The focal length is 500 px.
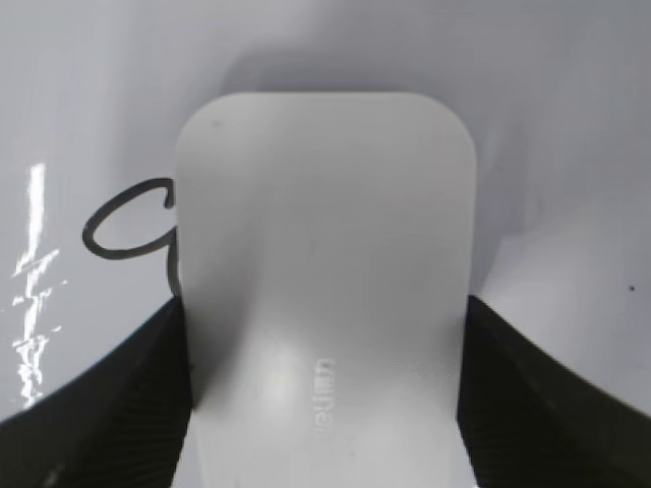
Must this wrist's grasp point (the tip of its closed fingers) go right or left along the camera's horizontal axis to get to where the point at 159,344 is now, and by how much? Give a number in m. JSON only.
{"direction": "left", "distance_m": 0.030}

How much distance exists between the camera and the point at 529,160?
0.425 ft

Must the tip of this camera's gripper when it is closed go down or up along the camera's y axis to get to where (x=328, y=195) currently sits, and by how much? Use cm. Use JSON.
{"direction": "up", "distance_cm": 3.2}

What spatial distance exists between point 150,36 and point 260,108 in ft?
0.153

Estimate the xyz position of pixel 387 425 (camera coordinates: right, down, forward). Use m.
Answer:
(0.014, 0.046, 0.116)

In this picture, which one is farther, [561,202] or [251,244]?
[561,202]

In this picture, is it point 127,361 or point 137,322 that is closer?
point 127,361

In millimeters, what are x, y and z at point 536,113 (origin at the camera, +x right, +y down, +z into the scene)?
(52, -28, 125)

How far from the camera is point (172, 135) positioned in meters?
0.135

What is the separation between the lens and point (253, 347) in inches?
4.39

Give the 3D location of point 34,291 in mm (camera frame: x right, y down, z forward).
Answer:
(-91, 20, 156)

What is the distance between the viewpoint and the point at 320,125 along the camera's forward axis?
10.1 centimetres

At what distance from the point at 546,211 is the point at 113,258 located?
0.124 m

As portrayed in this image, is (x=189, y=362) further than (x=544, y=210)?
No

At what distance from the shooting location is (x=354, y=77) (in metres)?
0.126

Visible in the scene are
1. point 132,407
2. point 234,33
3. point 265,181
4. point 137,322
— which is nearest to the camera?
point 132,407

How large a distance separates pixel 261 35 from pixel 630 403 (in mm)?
152

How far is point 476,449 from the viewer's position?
100 mm

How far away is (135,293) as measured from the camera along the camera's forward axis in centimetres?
15.4

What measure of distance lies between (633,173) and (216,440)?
0.122 meters

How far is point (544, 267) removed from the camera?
5.50 inches

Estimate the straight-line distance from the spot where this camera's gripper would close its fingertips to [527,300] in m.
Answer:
0.063

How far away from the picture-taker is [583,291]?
0.141 m

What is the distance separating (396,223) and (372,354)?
0.030 meters

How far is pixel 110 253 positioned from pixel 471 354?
0.350 feet

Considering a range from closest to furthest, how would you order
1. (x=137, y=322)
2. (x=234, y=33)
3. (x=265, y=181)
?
1. (x=265, y=181)
2. (x=234, y=33)
3. (x=137, y=322)

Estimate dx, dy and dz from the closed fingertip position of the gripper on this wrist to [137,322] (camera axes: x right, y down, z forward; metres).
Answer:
(-0.058, 0.005, 0.036)
